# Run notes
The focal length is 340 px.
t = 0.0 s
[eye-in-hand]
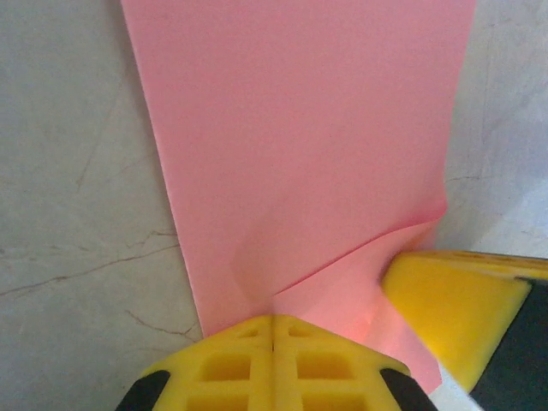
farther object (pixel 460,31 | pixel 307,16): pixel 460,31
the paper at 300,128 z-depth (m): 0.077
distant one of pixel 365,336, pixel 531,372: pixel 365,336
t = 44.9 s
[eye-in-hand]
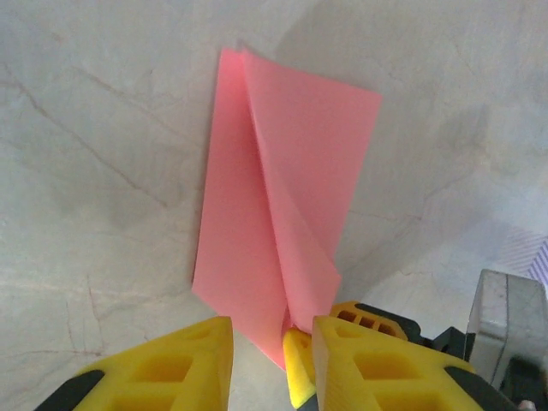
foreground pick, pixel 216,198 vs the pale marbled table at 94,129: pale marbled table at 94,129
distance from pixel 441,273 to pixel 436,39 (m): 0.230
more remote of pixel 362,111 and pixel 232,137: pixel 362,111
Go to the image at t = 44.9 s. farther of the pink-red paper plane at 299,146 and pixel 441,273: pixel 441,273
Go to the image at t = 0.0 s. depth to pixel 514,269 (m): 0.104
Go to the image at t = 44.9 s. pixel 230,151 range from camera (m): 0.142
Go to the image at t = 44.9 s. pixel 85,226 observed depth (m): 0.117
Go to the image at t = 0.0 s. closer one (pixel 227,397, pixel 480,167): pixel 227,397
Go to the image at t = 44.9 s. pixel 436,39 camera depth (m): 0.201
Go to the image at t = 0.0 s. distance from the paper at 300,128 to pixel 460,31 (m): 0.065
